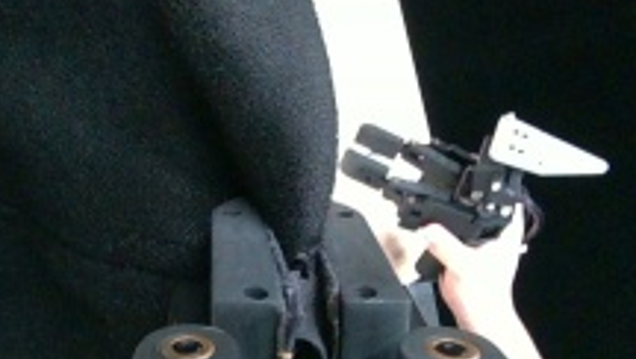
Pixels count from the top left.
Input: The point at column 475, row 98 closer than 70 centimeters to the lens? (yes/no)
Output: No
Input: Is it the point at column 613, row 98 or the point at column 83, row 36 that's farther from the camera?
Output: point at column 613, row 98
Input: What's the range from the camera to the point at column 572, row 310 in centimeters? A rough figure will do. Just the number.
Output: 135
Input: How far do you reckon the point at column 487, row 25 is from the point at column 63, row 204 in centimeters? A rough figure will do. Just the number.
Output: 135
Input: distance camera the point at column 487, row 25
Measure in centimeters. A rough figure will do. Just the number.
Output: 138
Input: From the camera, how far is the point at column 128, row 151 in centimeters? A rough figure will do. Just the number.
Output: 12
